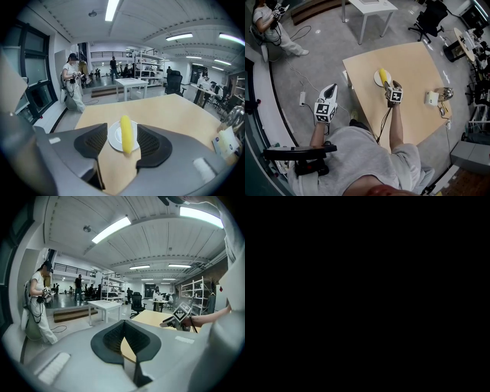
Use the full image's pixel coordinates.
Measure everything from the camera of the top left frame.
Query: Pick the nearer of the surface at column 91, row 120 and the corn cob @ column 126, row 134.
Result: Pretty sure it's the corn cob @ column 126, row 134.
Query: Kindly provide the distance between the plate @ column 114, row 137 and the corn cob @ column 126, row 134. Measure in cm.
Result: Straight line: 5.9 centimetres.
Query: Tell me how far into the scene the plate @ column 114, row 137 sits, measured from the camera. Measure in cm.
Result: The depth is 20.2 centimetres.
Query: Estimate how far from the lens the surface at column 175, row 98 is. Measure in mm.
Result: The depth is 496 millimetres.
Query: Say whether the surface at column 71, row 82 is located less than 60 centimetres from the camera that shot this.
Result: no
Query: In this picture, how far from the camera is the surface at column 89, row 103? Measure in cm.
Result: About 191.0 centimetres.
